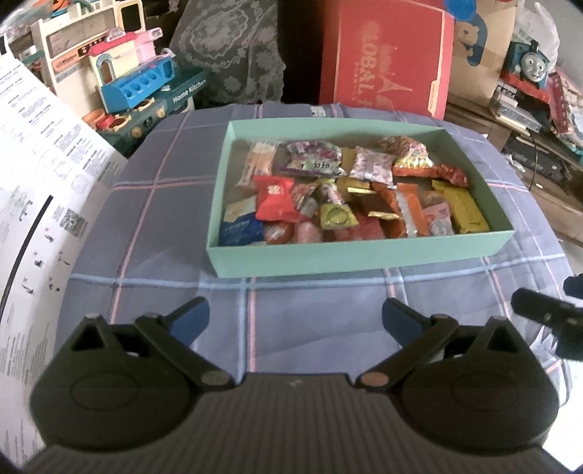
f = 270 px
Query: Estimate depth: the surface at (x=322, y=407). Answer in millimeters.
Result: About 50 mm
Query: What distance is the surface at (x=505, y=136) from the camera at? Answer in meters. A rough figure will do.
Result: About 0.65 m
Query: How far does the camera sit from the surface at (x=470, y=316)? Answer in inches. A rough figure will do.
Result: About 10 in
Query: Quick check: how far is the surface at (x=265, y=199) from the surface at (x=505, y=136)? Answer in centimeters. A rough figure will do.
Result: About 85 cm
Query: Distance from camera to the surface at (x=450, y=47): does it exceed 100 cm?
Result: No
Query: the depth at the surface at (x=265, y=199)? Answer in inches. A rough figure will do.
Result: About 12 in
